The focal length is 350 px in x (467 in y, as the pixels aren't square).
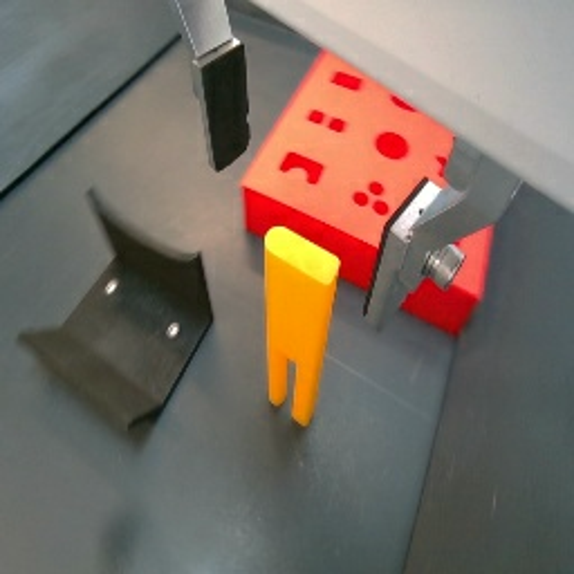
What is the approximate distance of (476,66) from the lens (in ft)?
0.21

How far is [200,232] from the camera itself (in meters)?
0.38

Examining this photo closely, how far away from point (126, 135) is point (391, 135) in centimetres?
33.2

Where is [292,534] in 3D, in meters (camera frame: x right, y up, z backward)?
(0.009, -0.136, -0.254)

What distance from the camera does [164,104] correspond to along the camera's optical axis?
486 millimetres

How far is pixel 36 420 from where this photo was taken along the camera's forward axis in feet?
0.95

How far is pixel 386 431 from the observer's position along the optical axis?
0.946 feet

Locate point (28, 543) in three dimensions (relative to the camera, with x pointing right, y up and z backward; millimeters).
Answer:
(-182, -139, -250)

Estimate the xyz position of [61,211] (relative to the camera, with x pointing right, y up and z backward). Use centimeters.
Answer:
(-24.9, 6.4, -39.5)

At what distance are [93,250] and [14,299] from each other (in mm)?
79

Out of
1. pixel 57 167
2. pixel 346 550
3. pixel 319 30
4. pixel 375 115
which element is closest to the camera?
pixel 319 30

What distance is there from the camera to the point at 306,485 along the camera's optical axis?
0.884 feet

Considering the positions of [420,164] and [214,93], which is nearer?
[214,93]

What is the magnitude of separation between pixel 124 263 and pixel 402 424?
285 millimetres

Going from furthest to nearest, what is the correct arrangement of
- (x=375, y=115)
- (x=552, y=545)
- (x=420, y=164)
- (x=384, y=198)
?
(x=375, y=115), (x=420, y=164), (x=384, y=198), (x=552, y=545)

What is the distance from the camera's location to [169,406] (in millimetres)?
296

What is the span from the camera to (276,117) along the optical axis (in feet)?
1.55

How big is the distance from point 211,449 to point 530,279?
11.36 inches

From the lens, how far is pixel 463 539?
0.731 feet

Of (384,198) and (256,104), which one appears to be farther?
(256,104)

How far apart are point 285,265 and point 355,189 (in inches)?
7.46

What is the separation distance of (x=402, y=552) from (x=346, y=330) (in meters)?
0.14

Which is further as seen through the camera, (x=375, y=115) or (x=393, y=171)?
(x=375, y=115)
